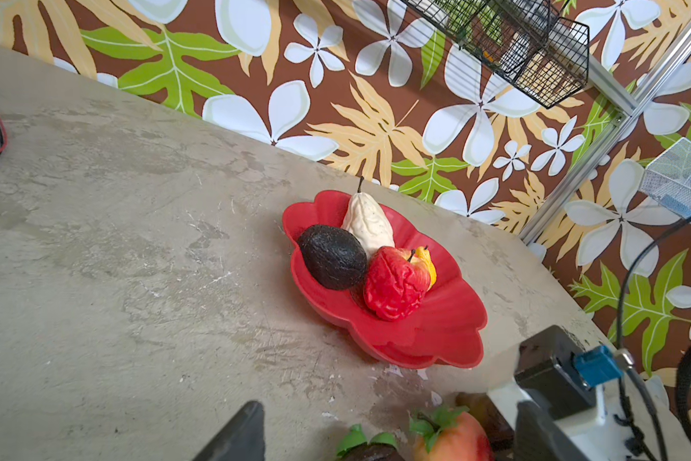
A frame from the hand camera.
<question>To land on the red scalloped fruit bowl at pixel (434, 336), should the dark avocado at pixel (336, 260) move up or down on screen?</question>
<answer>down</answer>
<question>If the robot moves its gripper to the left, does the gripper head away from the dark avocado at pixel (336, 260)? (Y/N)</question>
<answer>N</answer>
<question>Would a rightward motion of the gripper carry it away from the red scalloped fruit bowl at pixel (434, 336)? (Y/N)</question>
<answer>N</answer>
